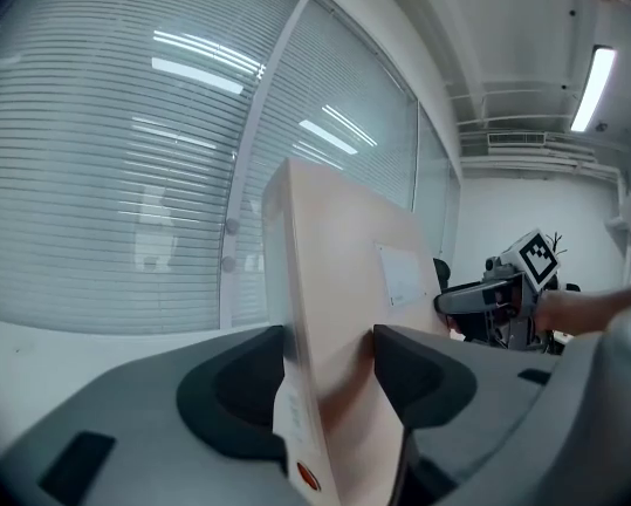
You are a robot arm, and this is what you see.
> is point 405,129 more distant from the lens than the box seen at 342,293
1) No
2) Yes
2
